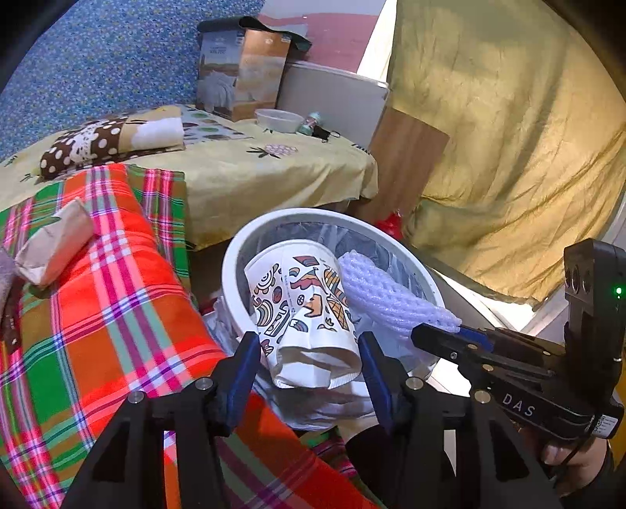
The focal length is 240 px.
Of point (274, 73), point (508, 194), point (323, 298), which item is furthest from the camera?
point (274, 73)

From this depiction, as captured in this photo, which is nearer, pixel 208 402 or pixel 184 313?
pixel 208 402

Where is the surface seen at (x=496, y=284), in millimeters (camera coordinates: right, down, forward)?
(876, 48, 887)

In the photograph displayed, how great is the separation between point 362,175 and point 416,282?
0.68 metres

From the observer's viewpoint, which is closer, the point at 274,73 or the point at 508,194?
the point at 508,194

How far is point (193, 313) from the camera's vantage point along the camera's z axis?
0.578ft

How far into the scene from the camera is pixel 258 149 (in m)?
0.67

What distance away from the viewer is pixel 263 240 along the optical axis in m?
0.27

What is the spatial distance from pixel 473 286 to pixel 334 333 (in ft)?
3.75

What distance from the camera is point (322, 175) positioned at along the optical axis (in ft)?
2.44

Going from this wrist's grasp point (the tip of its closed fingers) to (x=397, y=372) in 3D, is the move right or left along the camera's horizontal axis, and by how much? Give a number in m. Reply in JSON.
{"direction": "right", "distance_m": 0.033}

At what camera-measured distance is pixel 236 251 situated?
0.716 ft

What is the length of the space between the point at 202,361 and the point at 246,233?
0.14 meters

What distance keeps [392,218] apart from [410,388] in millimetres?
984

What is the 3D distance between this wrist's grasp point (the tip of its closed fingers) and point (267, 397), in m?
0.07

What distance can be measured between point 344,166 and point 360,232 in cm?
56.8

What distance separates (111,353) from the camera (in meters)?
0.12

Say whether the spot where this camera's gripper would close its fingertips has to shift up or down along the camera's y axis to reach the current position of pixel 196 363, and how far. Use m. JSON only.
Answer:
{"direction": "down", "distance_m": 0.022}

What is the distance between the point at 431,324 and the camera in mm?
158

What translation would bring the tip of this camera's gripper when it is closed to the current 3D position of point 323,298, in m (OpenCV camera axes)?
(0.006, -0.024, -0.017)

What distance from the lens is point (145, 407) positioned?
0.06m

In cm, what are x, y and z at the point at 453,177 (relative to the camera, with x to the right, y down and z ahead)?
(59.4, -40.4, 81.5)

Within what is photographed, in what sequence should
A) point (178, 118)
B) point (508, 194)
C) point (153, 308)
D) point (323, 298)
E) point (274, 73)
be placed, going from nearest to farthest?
point (323, 298)
point (153, 308)
point (178, 118)
point (508, 194)
point (274, 73)

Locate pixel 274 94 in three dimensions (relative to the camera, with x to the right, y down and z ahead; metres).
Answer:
(-0.190, -0.953, 1.003)

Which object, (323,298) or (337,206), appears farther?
(337,206)

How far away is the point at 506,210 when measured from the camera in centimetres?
73.1

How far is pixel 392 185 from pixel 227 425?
3.444ft
